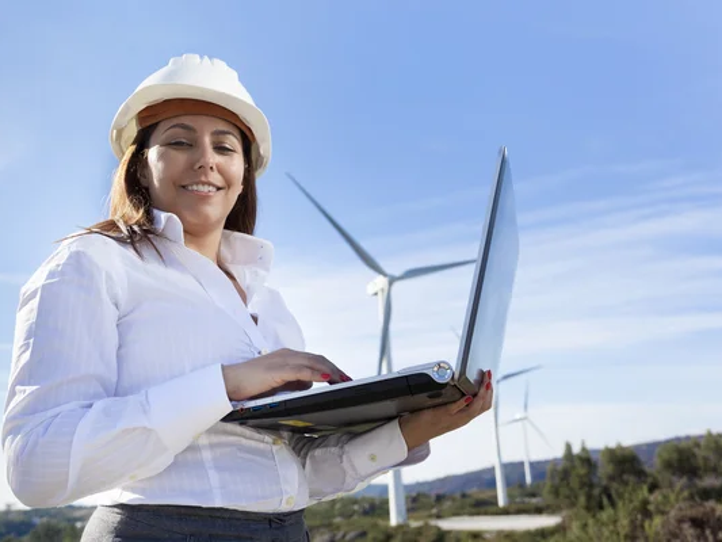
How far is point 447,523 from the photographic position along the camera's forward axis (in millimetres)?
47714

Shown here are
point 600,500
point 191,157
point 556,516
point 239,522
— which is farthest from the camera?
point 556,516

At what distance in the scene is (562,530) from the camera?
2449cm

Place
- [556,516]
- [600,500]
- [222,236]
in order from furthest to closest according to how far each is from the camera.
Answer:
[556,516] → [600,500] → [222,236]

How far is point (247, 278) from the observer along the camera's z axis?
2.79 metres

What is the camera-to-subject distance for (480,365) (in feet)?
6.97

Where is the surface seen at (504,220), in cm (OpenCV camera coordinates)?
(42, -15, 224)

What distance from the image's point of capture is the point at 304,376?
75.2 inches

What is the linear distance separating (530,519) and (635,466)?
746 cm

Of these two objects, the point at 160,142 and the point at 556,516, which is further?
the point at 556,516

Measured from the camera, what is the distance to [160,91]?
8.03 ft

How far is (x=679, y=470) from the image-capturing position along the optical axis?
50.3 meters

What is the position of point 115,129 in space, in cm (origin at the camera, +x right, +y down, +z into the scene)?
(-86, -50, 265)

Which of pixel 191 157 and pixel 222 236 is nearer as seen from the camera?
pixel 191 157

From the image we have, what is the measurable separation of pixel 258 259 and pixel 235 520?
1148mm

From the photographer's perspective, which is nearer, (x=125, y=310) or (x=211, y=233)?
(x=125, y=310)

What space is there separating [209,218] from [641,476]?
5053 cm

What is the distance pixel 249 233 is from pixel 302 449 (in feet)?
3.17

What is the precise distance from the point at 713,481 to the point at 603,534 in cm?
3680

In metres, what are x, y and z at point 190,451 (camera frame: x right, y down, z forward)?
(-0.44, 0.47, 1.95)

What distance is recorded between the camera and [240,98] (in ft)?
8.24

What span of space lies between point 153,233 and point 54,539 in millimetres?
19633

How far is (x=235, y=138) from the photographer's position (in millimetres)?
2570
